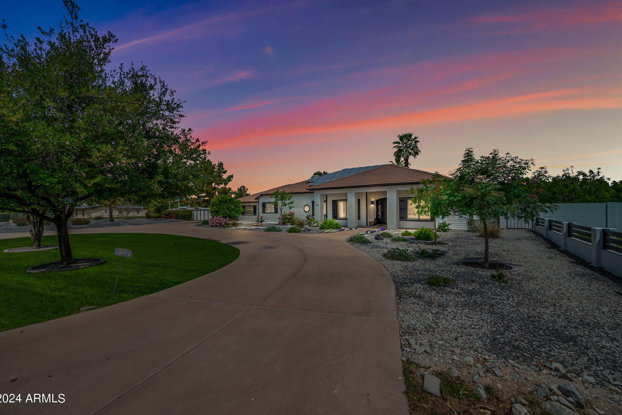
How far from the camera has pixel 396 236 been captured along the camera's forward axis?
16.3 metres

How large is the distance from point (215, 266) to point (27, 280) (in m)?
4.99

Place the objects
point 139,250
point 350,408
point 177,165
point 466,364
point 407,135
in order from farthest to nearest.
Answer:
1. point 407,135
2. point 139,250
3. point 177,165
4. point 466,364
5. point 350,408

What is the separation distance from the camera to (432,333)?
416 centimetres

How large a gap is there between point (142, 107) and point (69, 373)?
356 inches

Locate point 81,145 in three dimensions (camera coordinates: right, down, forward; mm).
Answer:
(-6255, -1696, 6858)

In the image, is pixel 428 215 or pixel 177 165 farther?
pixel 428 215

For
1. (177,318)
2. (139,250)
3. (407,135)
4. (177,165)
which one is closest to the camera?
(177,318)

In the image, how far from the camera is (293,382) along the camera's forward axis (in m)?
2.97

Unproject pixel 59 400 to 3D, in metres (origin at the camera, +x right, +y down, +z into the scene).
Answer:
(-2.74, 2.10, 2.76)

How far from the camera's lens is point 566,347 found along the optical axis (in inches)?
145

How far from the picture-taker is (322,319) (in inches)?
184

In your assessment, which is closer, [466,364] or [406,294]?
[466,364]

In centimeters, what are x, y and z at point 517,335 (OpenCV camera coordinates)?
(333, 206, 406)

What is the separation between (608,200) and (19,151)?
41609 millimetres

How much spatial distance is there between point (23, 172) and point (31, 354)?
18.7ft

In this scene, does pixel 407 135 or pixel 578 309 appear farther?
pixel 407 135

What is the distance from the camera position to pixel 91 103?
8.32 metres

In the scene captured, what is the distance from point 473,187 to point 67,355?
33.5 feet

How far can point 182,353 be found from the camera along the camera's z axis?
141 inches

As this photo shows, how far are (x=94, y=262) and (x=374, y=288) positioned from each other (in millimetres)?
10081

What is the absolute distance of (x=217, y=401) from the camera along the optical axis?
2.69m

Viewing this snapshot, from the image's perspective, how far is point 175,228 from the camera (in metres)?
25.8
